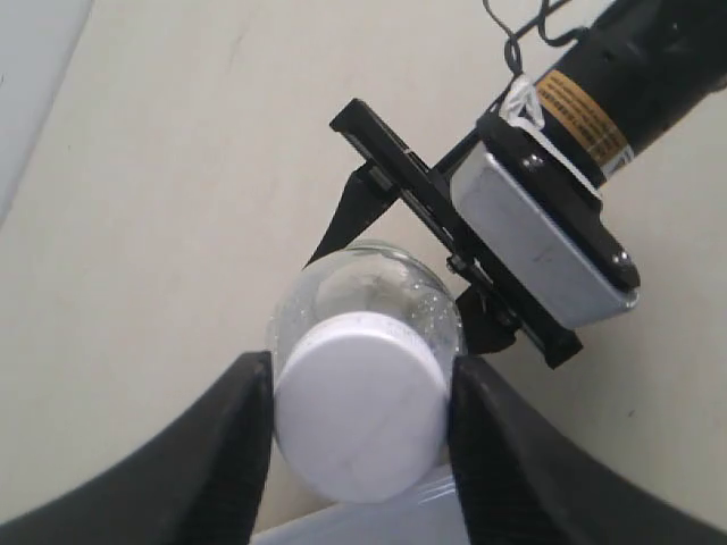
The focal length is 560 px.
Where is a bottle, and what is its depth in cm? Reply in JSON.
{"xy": [365, 334], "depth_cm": 10.9}
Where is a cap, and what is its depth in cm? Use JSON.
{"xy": [361, 392], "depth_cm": 9.8}
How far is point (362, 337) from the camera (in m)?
0.109
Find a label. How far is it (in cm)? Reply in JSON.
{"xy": [561, 95], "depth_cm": 23.7}
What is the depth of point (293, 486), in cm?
7.0
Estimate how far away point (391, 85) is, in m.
0.365
